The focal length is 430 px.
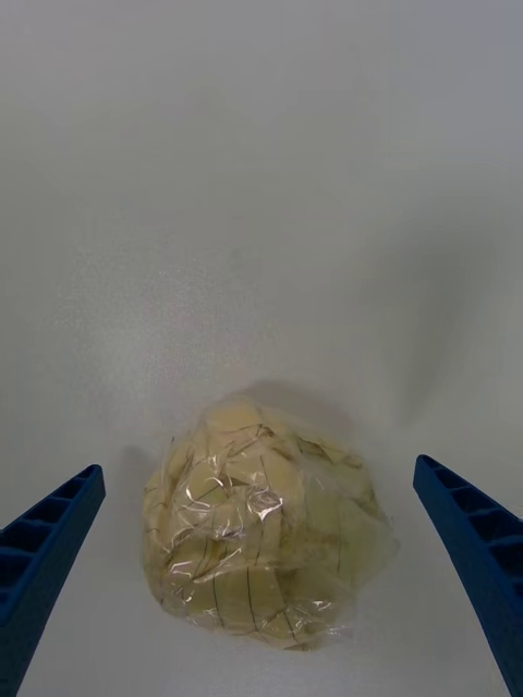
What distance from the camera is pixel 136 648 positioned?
0.514 feet

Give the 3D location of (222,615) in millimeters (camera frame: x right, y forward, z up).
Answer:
(-8, 98, -61)

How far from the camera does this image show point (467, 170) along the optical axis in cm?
14.6

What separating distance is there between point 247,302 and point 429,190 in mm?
74

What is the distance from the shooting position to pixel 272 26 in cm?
14.6

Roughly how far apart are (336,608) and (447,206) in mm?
129

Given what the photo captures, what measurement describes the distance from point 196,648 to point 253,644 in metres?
0.021

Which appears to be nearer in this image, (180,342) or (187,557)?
(187,557)

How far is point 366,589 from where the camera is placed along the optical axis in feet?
0.503

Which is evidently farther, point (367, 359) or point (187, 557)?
point (367, 359)

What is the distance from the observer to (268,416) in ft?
0.385

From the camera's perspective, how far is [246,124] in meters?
0.148

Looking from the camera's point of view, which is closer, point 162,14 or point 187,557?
point 187,557

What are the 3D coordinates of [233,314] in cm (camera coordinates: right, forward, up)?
(-0.8, 15.1, 1.3)

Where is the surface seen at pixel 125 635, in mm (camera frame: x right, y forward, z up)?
(-49, 157, -105)

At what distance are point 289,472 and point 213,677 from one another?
0.109 metres

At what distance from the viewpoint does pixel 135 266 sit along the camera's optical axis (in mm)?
151

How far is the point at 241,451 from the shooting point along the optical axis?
10.9cm

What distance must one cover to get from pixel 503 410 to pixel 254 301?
0.313 feet

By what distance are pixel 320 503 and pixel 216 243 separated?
0.093 m

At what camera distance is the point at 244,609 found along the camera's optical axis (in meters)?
0.096
